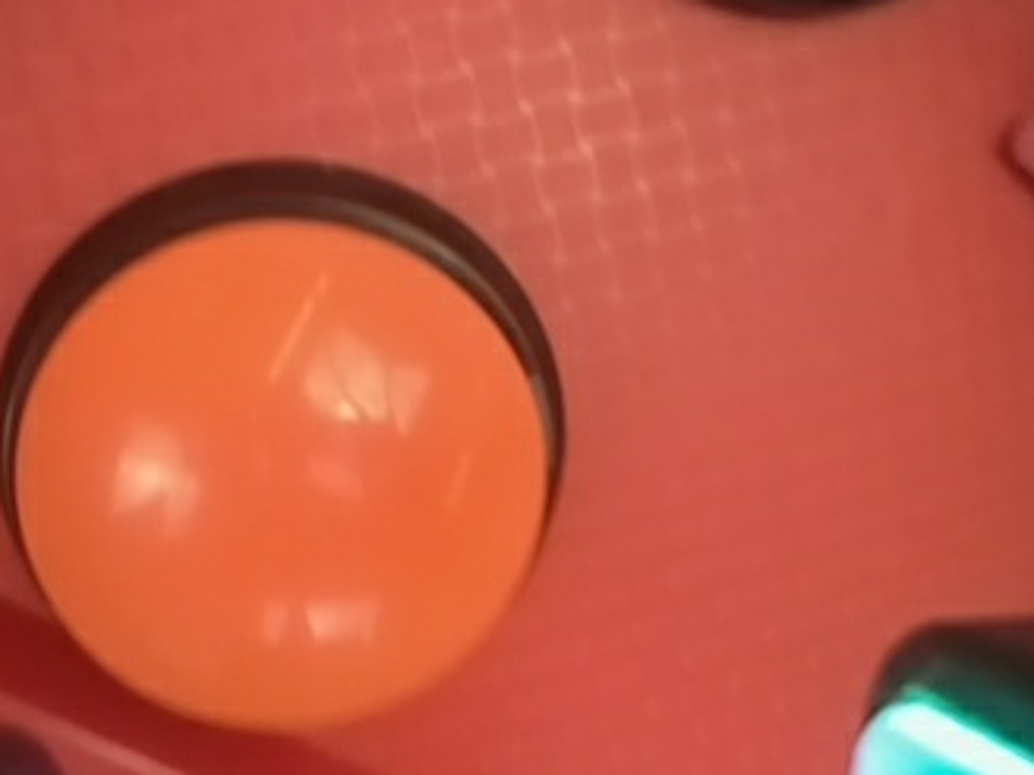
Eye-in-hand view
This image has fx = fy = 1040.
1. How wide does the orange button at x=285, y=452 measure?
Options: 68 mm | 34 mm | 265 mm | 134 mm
68 mm
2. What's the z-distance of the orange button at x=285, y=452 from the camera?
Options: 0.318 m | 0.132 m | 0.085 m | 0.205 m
0.132 m
